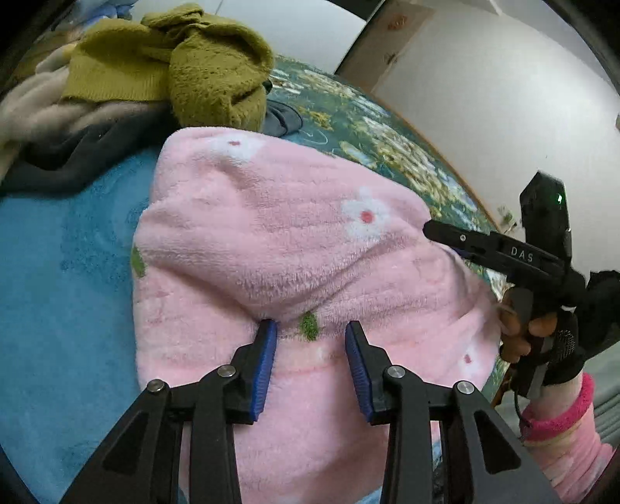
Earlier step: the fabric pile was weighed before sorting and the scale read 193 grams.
Q: Range to the pink fleece garment near (271, 240)? No need to be exact.
A: 0.11 m
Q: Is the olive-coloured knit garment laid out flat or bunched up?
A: It is bunched up on top of other clothes.
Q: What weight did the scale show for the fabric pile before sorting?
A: The scale showed 193 grams.
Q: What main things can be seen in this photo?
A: A pink fleece item, an olive knit garment, other piled clothes, a blue cover, a green floral surface, gripper jaws and a hand holding a black device are in view.
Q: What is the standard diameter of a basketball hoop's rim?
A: A standard basketball rim is 18 inches, or about 46 centimetres, in diameter.
Q: I need to know: is the spot at pixel (270, 371) over 0.05 m from the camera? (yes/no)
A: Yes
Q: Which has the lower depth value, the spot at pixel (388, 82) or the spot at pixel (239, 251)?
A: The spot at pixel (239, 251)
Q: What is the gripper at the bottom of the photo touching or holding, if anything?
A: Its two jaws are at the pink fleece fabric, which appears to be bunched between them.
